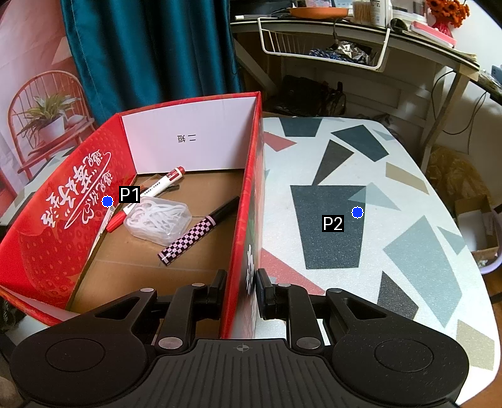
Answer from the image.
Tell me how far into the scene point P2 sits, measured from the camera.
The image puts point P2 at a depth of 28.5 cm.
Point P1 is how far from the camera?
Relative to the camera, point P1 sits at a depth of 29.2 cm.
